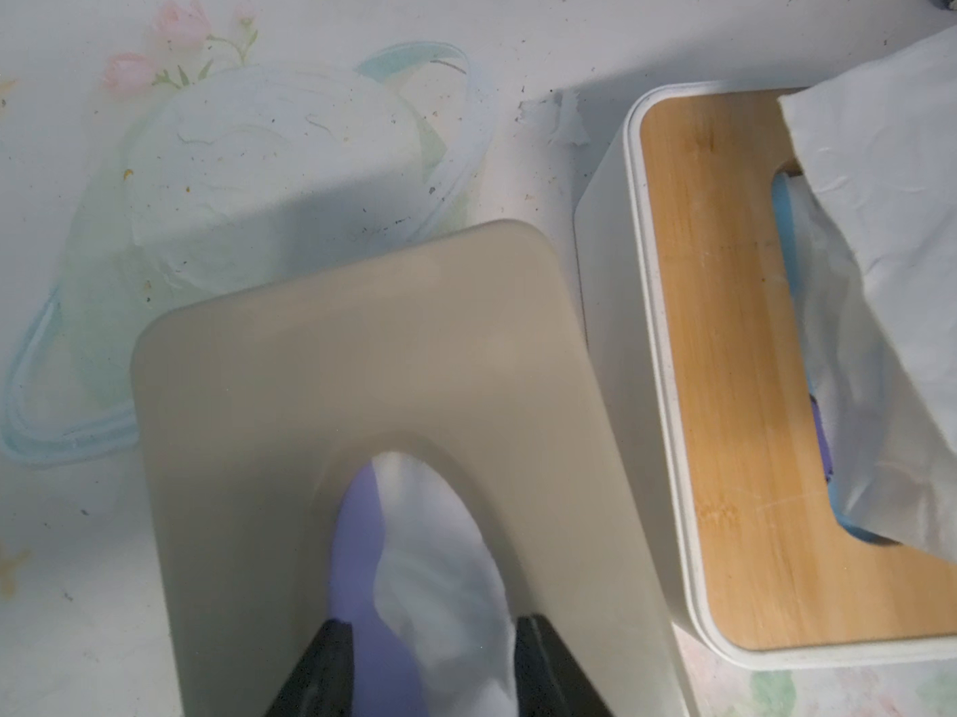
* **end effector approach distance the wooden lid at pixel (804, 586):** 0.030 m
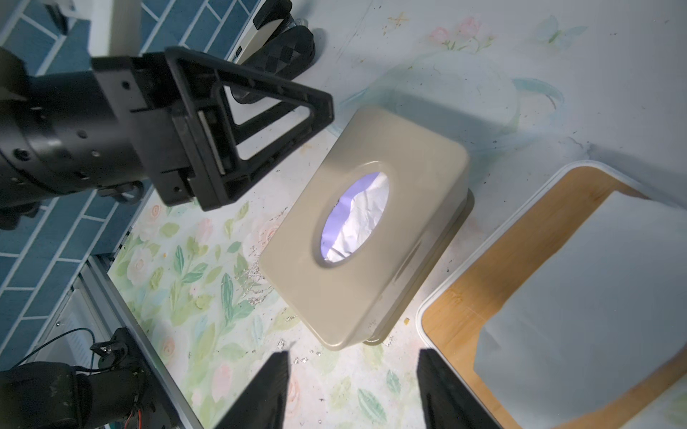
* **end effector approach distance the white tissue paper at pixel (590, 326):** 0.025 m
